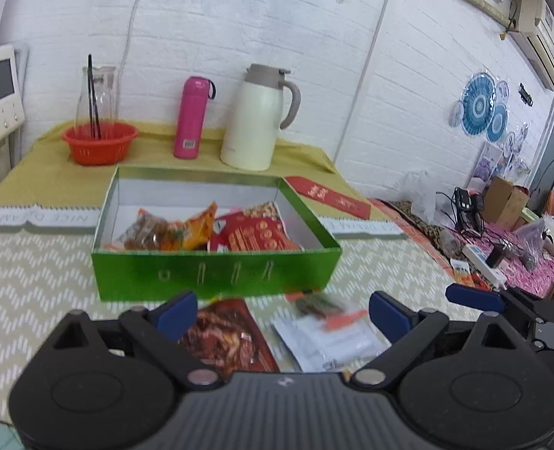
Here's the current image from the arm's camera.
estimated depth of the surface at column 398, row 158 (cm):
98.5
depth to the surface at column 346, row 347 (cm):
26.1
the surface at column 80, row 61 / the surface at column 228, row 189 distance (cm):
52.9
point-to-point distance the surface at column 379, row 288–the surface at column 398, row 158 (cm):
74.1
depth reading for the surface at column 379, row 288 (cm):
40.3
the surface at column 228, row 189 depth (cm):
46.9
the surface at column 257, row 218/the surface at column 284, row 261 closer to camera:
surface at column 284, row 261
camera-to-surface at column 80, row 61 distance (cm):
48.7
